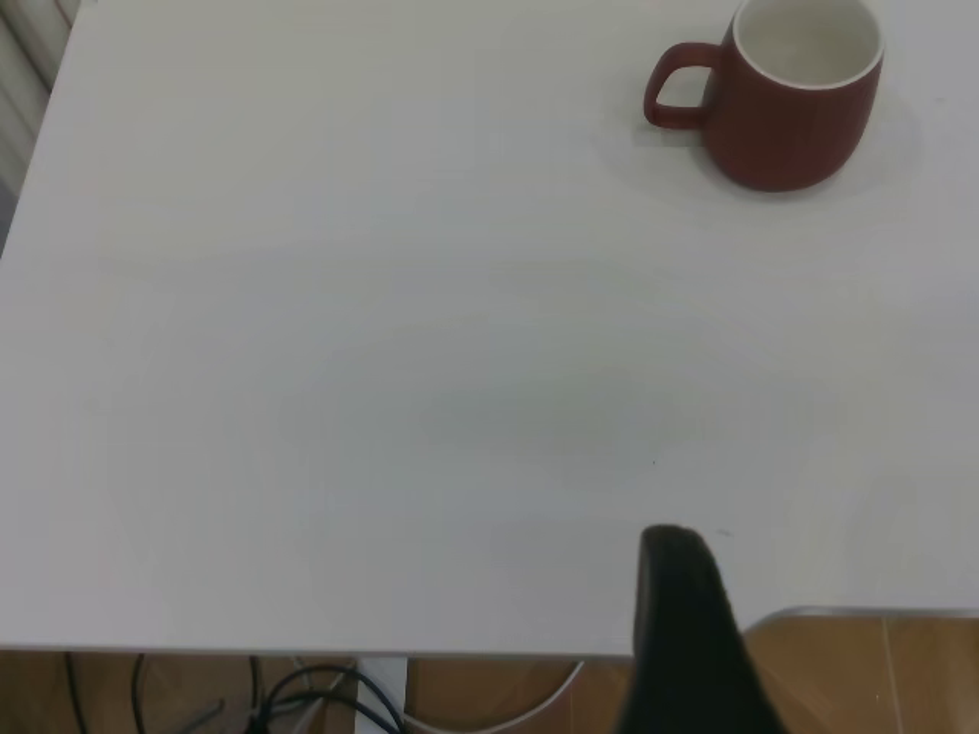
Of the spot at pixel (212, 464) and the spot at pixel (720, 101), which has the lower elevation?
The spot at pixel (212, 464)
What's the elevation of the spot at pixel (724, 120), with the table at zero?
4.6 cm
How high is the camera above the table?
46.4 cm
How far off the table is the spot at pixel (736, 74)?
8.2 cm
